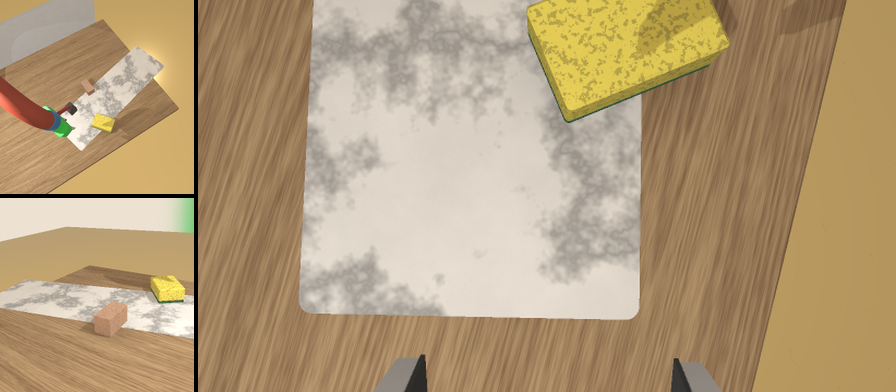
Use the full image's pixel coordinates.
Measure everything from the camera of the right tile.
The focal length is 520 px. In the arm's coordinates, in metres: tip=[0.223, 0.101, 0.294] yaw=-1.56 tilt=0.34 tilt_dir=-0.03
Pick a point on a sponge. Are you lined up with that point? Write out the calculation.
Sponge: pixel (621, 47)
Spot straight below the gripper: (544, 272)
Offset right in the image ≈ 0.040 m
Offset up in the image ≈ 0.132 m
Image right, in the arm's axes = (cos(yaw), sin(yaw)) = (cos(-1.56), sin(-1.56)) = (0.011, -1.000)
Image up, in the arm's axes = (-sin(yaw), cos(yaw)) = (1.000, 0.011)
Move = offset right × image right + offset up × image up = 0.040 × (0.011, -1.000) + 0.132 × (1.000, 0.011) = (0.132, -0.039) m
New position = tip + move = (0.223, 0.101) + (0.132, -0.039) = (0.355, 0.062) m
Length of the move = √(0.132² + (-0.039)²) = 0.138 m
Lined up (within 0.02 m)? 0.138 ≥ 0.02, so no
